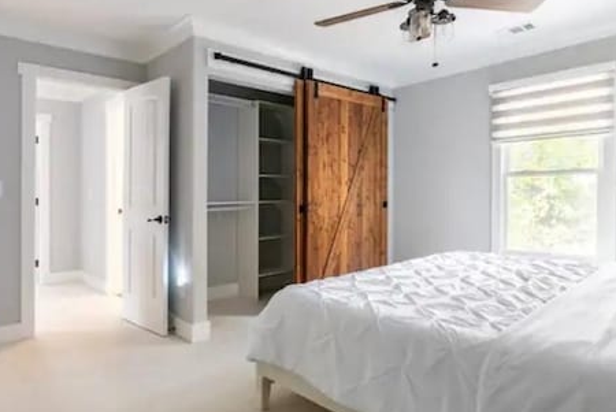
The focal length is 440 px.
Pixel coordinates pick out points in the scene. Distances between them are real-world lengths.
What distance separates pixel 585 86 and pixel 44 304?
17.9 feet

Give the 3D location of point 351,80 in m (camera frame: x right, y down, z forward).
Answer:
(0.46, -1.34, 4.69)

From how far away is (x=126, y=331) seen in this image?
144 inches

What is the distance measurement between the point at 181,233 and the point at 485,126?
3003mm

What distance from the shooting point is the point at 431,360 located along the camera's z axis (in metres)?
1.53

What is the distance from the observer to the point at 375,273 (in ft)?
8.27

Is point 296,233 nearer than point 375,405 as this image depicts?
No

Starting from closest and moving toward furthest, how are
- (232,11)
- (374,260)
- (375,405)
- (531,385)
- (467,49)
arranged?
(531,385)
(375,405)
(232,11)
(467,49)
(374,260)

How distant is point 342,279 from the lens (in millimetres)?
2379

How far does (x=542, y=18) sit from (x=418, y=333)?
2.90 metres

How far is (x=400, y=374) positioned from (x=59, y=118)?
18.4 feet

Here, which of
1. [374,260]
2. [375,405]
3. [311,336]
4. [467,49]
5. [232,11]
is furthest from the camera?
[374,260]

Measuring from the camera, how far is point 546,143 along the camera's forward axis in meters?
3.89

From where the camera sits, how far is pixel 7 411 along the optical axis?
2.30 meters

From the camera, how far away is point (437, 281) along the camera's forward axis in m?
2.36

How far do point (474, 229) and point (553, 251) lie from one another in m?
0.73

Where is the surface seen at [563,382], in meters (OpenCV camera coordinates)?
(0.73, 0.50, 1.25)

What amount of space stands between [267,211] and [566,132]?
325cm

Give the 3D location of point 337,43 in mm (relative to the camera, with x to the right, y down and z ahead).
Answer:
(264, -1455, 3936)

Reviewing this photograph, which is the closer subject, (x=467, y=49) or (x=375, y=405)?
(x=375, y=405)

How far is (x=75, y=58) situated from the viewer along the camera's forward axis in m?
3.70

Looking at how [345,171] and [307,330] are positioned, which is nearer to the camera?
[307,330]

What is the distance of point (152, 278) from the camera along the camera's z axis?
145 inches
